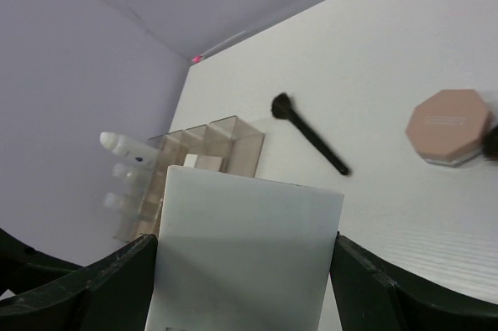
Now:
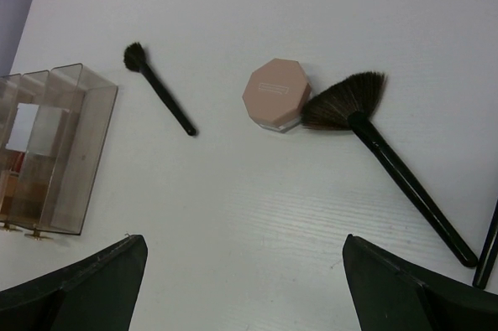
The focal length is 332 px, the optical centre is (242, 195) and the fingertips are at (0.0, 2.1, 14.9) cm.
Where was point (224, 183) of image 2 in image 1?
[385, 223]
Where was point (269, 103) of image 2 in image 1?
[440, 136]
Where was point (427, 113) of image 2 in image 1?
out of view
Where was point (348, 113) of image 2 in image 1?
out of view
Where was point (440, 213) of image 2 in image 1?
out of view
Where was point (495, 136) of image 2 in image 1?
out of view
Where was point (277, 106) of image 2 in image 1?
[451, 139]
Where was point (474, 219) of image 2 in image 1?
out of view
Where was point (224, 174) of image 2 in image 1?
[385, 214]
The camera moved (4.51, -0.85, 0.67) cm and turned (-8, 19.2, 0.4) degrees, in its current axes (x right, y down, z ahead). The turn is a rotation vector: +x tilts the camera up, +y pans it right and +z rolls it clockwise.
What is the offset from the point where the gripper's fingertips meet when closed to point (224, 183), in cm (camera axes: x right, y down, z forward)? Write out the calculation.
Match in image 1: (385, 223)
Lens distortion: small
With the camera's turn undone = (385, 223) rotated by (8, -19.2, -0.4) degrees = (266, 175)
Shift in x = 266 - 224 = 42 px
Pixels from centre = 266 - 242 = 24 px
Depth = (focal length * move right - pixels from centre * move ahead) / shift = (332 * 4.51 - 24 * 0.67) / 42 = (1497.32 - 16.08) / 42 = 1481.24 / 42 = 35.3 cm
Right of the camera = (x - centre x) * depth / focal length = (224 - 242) * 35.3 / 332 = -1.9 cm
Down from the camera = (y - centre y) * depth / focal length = (183 - 195) * 35.3 / 332 = -1.3 cm
Offset = (right, down, depth) - fingertips = (-1.9, -1.3, 35.3) - (0.0, 2.1, 14.9) = (-1.9, -3.4, 20.4) cm
Between the fingers? no
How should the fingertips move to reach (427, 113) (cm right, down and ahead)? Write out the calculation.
Match in image 1: out of view, so can't triangulate
Estimated depth: about 26.7 cm
Right of the camera: about 15.1 cm
Down from the camera: about -6.7 cm
Offset = (right, down, depth) - fingertips = (15.1, -6.7, 26.7) - (0.0, 2.1, 14.9) = (15.1, -8.8, 11.8) cm
Between the fingers? no
